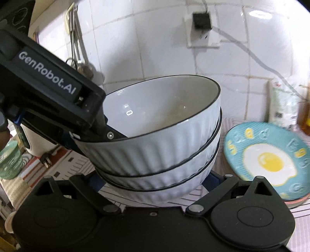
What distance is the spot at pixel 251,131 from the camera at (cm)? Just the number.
24.8
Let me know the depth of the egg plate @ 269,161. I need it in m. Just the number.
0.191
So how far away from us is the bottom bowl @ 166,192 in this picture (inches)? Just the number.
3.3
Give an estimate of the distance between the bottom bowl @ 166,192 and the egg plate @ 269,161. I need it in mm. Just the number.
227
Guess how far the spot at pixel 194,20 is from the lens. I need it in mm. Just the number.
220
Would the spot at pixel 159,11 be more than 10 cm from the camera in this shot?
Yes.
